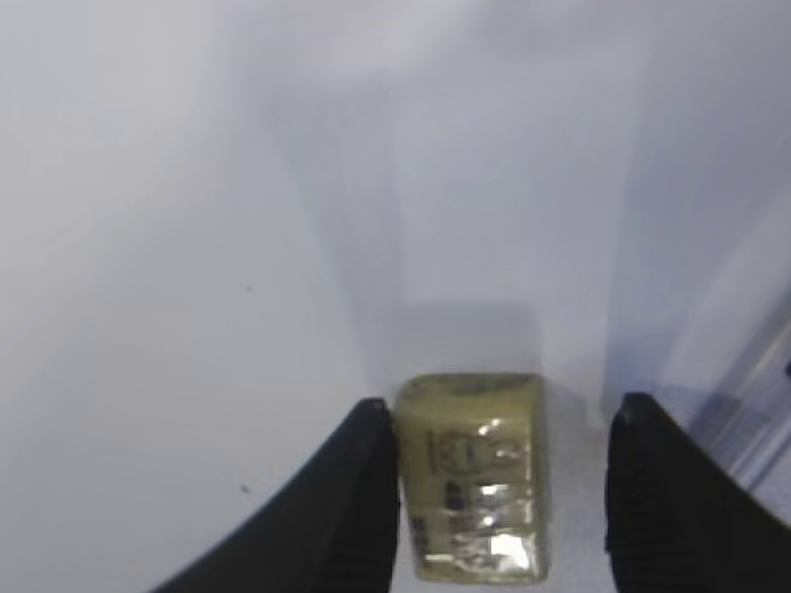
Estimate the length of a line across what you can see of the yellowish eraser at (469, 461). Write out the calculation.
Physical span ≈ 3.3 cm
Edge pixels: (467, 374), (474, 584)
Span in the image = √((474 − 467)² + (584 − 374)²) = 210 px
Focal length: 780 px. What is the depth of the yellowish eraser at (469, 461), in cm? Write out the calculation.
Depth = focal length × physical span ÷ span in the image = 780 × 3.3 ÷ 210 = 12.3 cm
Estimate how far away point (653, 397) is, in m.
0.123
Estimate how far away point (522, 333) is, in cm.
12.3
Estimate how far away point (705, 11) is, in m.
0.102
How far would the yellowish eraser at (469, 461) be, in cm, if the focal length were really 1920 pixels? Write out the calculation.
Depth = focal length × physical span ÷ span in the image = 1920 × 3.3 ÷ 210 = 30.2 cm
